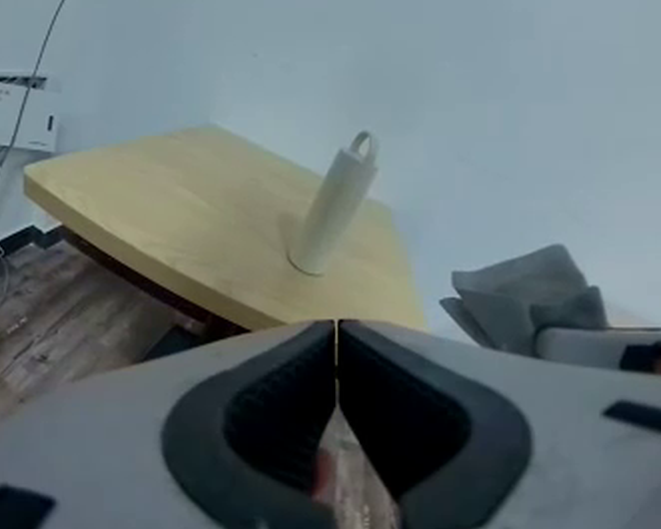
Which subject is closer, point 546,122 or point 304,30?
point 304,30

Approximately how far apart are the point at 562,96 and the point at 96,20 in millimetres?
1554

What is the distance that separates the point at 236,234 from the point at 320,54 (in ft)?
1.930

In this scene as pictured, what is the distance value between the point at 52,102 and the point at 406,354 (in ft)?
3.656

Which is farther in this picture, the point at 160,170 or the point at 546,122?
the point at 546,122

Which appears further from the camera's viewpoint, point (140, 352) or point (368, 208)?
point (140, 352)

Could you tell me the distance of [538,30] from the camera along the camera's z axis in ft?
1.920

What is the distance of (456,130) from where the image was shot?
76.0cm

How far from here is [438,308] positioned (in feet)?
3.515

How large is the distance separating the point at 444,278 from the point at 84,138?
1.372m

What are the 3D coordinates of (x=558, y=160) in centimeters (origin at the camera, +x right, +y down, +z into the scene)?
(72.4, -28.0, 77.9)

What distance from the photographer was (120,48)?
26.85 inches

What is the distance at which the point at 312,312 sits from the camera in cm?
37.2

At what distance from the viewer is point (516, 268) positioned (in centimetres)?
17.9

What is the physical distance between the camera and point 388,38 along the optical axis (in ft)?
2.109

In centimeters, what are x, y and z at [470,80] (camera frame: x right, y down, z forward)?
(40.2, -48.9, 68.4)

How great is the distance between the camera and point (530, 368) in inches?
2.98

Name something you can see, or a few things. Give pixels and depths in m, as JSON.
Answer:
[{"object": "container", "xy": [334, 204], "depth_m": 0.377}]
